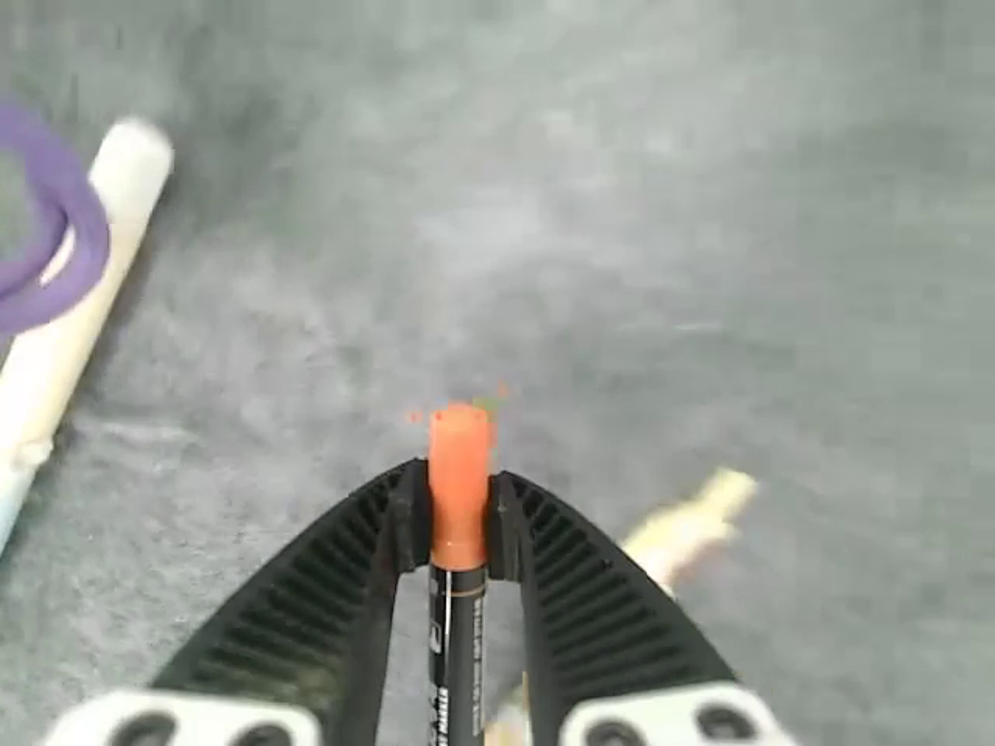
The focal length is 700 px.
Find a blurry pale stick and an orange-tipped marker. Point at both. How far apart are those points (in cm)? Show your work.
Blurry pale stick: pixel (692, 524), depth: about 16.1 cm
Orange-tipped marker: pixel (459, 449), depth: about 12.2 cm
Difference across the image: about 5.5 cm
Depth difference = 16.1 - 12.2 = 3.9 cm
Straight-line distance = sqrt(difference across the image^2 + depth difference^2) = sqrt(5.5^2 + 3.9^2) = 6.7 cm
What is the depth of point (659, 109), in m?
0.140
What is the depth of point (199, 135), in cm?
13.8
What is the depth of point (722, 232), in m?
0.147
